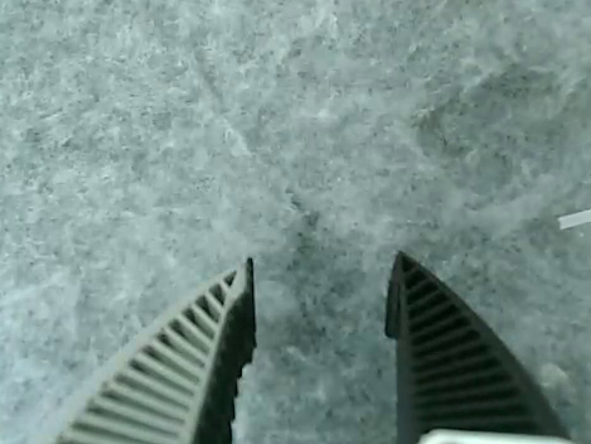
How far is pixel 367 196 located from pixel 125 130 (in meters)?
0.066

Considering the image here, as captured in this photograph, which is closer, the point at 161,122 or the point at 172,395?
the point at 172,395

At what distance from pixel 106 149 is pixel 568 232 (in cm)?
12.1

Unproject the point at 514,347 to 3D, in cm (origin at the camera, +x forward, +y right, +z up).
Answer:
(13.7, 5.3, -3.0)

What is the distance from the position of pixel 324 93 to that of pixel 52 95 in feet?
0.239

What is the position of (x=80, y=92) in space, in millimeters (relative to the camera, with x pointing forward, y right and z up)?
(155, -58, 35)

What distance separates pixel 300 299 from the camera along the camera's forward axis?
141 millimetres

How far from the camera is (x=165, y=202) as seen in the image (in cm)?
14.8

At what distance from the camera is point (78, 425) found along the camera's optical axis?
3.38 inches

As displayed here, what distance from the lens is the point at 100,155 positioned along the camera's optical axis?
0.497 ft

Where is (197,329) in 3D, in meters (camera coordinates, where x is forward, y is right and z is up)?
(0.109, -0.019, -0.020)

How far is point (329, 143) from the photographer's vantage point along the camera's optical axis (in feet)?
0.486

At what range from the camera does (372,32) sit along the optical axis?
154 mm

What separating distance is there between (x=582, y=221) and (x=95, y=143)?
127 mm

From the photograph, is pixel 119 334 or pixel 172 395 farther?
pixel 119 334

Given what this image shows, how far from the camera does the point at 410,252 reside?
14.2 centimetres

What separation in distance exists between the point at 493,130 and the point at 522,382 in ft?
0.247

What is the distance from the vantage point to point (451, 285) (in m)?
0.140

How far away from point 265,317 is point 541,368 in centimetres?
6.8

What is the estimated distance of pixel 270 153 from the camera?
0.488ft
